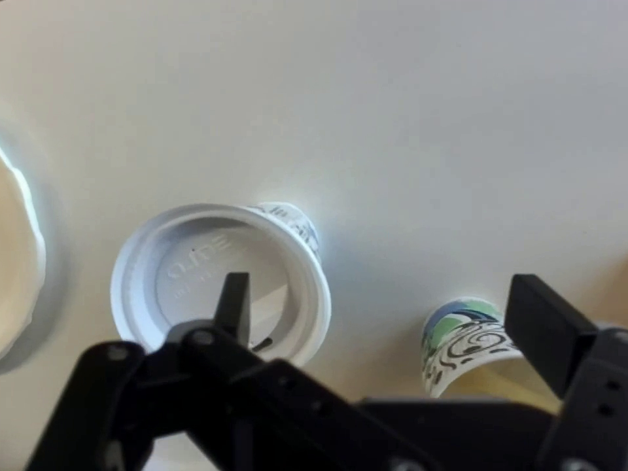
For my depth test, please say which of pixel (562, 32) and pixel (207, 206) is the farther object.

pixel (562, 32)

Could you tell me how far apart pixel (207, 206) and pixel (456, 218) really are in centimetres? Roughly is fine. Write numbers in words.

eighteen centimetres

how far away is pixel (456, 218) from the camera in this shot
(in centimetres) Roughly is fine. Write numbers in words.

thirty-two centimetres

Report the point-to-point distance between pixel (80, 112) and pixel (510, 211). (in centimetres) Roughly is fine. Write numbers in words.

twenty-nine centimetres

distance camera pixel (80, 112)
(in centimetres) Roughly is fine. Write numbers in words.

thirty-two centimetres

